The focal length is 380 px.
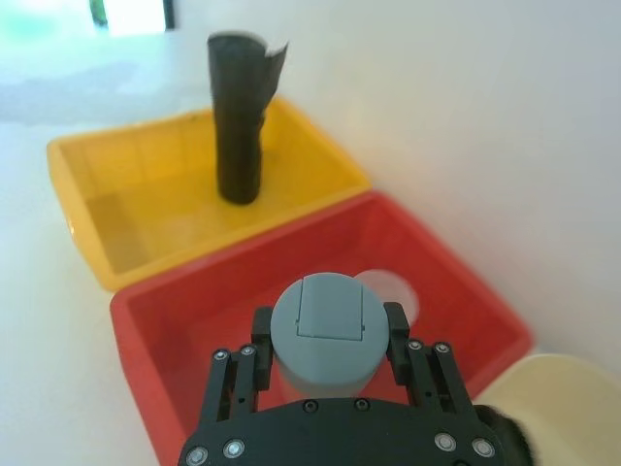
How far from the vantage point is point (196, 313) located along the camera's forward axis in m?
0.302

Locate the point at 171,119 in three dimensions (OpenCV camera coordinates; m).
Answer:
(-0.139, -0.112, 0.380)

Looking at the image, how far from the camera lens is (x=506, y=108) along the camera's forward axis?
0.310 meters

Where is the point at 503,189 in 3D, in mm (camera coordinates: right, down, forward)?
(169, -37, 335)

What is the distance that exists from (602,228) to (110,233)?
413 millimetres

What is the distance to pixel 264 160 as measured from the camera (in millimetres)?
459

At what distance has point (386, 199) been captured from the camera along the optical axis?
13.73 inches

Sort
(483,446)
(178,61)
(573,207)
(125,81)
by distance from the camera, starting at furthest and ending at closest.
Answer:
(178,61)
(125,81)
(573,207)
(483,446)

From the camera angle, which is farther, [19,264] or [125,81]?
[125,81]

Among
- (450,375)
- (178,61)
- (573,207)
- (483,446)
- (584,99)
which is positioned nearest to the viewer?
(483,446)

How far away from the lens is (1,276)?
319mm

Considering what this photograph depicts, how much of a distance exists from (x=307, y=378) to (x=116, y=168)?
327mm

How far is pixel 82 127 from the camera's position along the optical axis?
0.461 m

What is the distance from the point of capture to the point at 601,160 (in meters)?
0.268

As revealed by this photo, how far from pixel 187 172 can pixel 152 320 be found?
0.662 feet

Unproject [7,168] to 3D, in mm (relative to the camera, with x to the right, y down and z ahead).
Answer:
(-321, -67, 400)

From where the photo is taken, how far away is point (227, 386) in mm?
136

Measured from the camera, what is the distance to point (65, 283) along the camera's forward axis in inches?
12.68

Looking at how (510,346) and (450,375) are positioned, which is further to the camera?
(510,346)

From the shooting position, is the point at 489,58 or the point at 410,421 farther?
the point at 489,58

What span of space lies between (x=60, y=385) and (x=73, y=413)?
0.077 feet

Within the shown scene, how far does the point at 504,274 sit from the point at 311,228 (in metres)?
0.193
